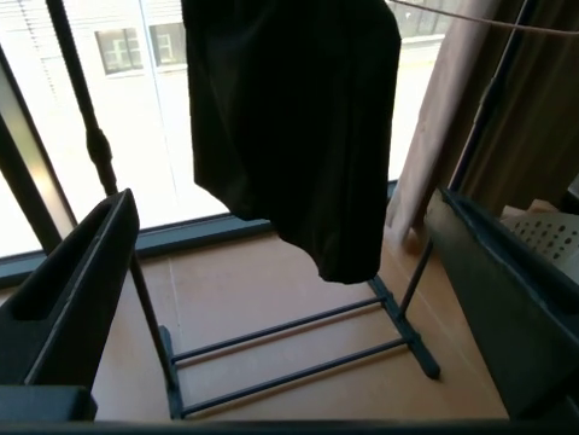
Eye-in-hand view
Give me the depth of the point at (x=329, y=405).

106.1 cm.

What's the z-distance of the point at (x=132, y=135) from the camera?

126.3 cm.

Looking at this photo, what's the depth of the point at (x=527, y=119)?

124.2 cm.

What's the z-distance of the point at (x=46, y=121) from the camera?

112.2 cm.

